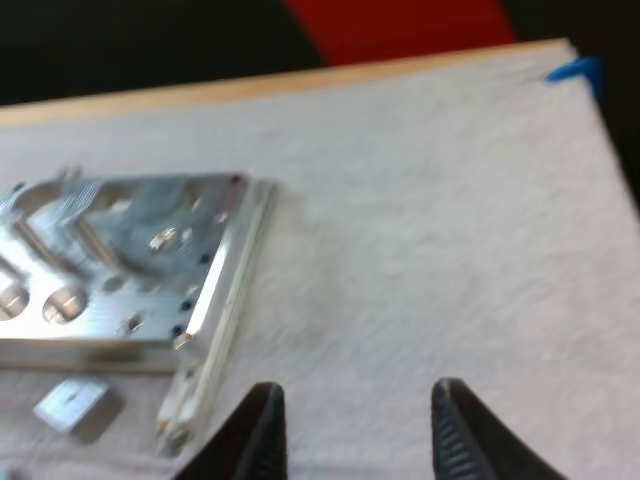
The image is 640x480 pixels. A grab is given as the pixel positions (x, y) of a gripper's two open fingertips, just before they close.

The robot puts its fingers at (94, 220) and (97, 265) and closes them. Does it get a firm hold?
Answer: Yes

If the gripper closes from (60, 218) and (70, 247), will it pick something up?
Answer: No

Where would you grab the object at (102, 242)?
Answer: [[67, 253], [114, 236]]

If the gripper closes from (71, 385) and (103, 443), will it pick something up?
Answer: No

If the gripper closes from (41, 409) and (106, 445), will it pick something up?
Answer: Yes

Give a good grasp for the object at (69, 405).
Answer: [[40, 419], [98, 446]]

